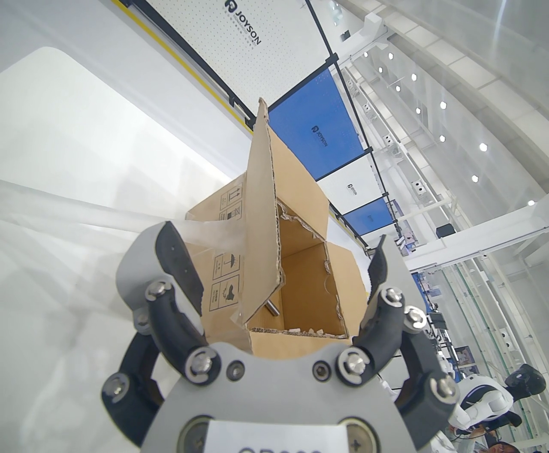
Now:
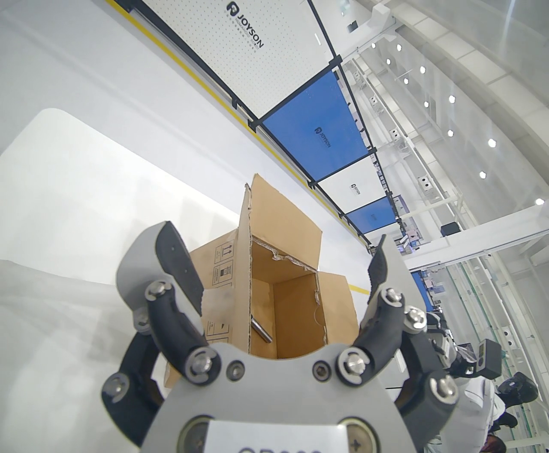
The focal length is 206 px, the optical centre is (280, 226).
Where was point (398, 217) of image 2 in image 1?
[394, 218]
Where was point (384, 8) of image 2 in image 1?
[376, 17]
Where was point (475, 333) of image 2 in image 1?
[472, 335]
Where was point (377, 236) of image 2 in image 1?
[375, 237]
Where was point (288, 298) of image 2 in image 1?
[295, 271]
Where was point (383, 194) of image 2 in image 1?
[379, 195]
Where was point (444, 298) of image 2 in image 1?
[441, 301]
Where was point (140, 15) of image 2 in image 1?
[138, 10]
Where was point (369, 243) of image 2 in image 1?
[366, 246]
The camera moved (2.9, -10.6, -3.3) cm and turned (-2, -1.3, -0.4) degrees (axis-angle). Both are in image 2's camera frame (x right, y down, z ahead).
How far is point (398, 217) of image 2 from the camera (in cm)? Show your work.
Same point in image 1: (394, 218)
Lens distortion: small
Without the rotation = (394, 218) rotated by (2, 1.3, 0.4) degrees = (400, 211)
Parallax in y = 211 - 217 = -6 px, too small to triangulate
Depth ≈ 459.7 cm
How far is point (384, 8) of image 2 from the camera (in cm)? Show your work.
Same point in image 1: (376, 17)
Lens distortion: too large to triangulate
Depth ≈ 611.3 cm
